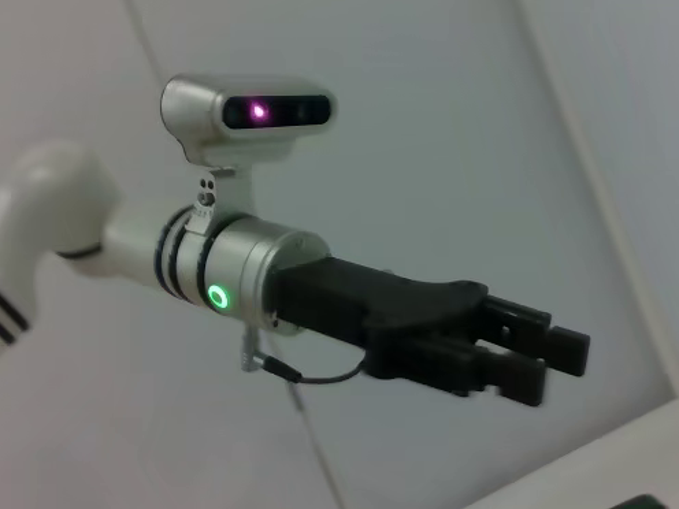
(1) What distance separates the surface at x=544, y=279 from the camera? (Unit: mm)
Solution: It's roughly 870 mm from the lens.
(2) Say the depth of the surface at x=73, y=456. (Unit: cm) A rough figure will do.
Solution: About 84 cm from the camera.
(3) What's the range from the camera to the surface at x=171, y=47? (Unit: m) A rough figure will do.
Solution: The camera is 0.81 m from the surface at x=171, y=47.
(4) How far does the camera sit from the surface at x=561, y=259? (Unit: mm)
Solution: 872 mm, roughly.
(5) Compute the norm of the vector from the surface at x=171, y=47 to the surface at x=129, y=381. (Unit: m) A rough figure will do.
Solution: I'd say 0.33 m.
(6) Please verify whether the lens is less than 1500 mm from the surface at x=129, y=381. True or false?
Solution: True
